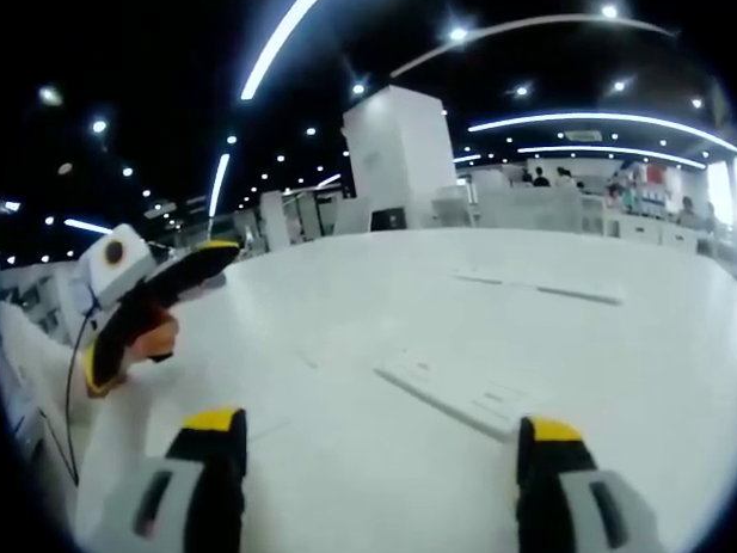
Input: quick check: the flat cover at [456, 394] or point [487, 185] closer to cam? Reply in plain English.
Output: The flat cover at [456, 394], I think.
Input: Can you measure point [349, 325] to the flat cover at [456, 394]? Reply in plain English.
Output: Straight line: 16.0cm.
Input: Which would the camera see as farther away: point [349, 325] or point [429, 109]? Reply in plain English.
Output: point [429, 109]
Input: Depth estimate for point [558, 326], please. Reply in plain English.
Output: Around 18.4cm.
